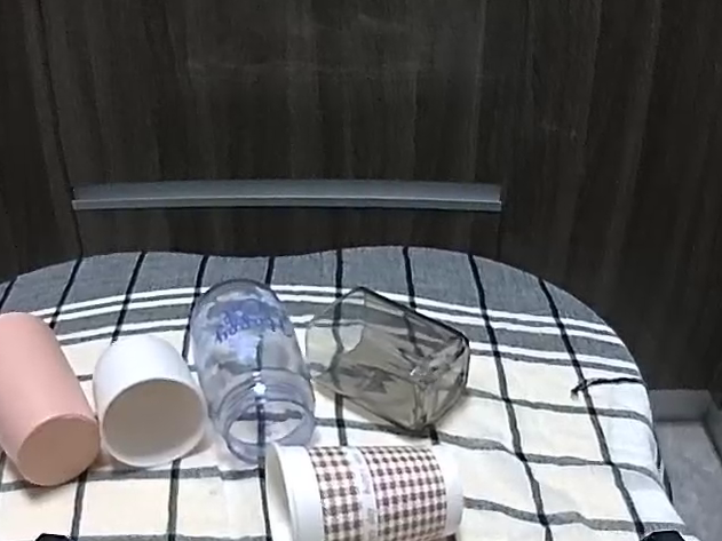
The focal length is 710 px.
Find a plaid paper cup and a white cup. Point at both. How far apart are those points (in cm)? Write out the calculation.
Plaid paper cup: at (363, 507), depth: about 33.9 cm
White cup: at (148, 404), depth: about 40.7 cm
Offset across the image: about 13.5 cm
Depth offset = 40.7 - 33.9 = 6.8 cm
Straight-line distance = sqrt(offset across the image^2 + depth offset^2) = sqrt(13.5^2 + 6.8^2) = 15.1 cm
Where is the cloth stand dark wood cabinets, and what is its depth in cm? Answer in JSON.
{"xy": [291, 76], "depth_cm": 81.4}
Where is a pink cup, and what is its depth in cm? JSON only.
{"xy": [28, 398], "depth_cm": 39.3}
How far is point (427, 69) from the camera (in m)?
0.803
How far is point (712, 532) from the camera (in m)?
0.937
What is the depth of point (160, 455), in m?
0.431
